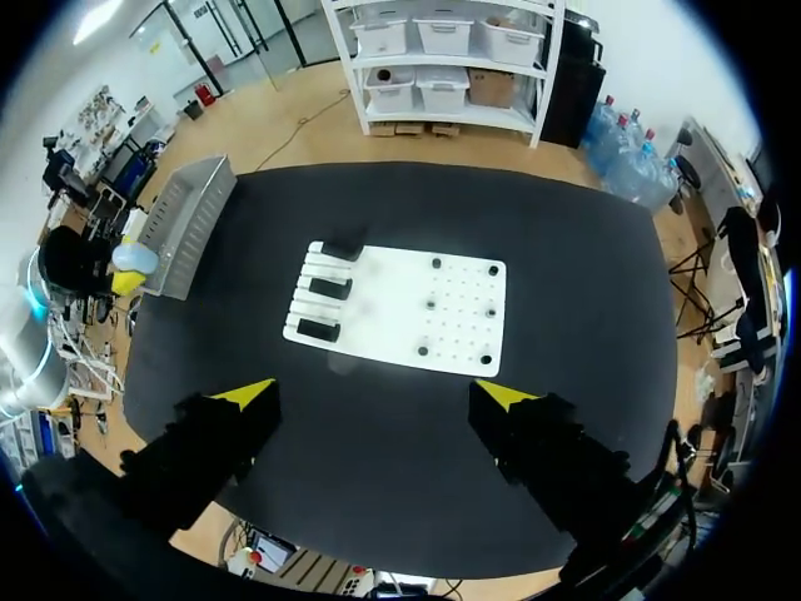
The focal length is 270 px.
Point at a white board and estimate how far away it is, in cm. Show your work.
Location: (391, 324)
Edge pixels: (390, 361), (403, 251)
Span in pixels = sqrt((403 - 390)^2 + (361 - 251)^2) = 111 px
True span ≈ 15.4 cm
Distance from the camera = focal length * true span / span in pixels = 270 * 15.4 / 111 = 37.5 cm
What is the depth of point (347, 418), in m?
0.313
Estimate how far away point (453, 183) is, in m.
0.410
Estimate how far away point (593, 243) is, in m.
0.330
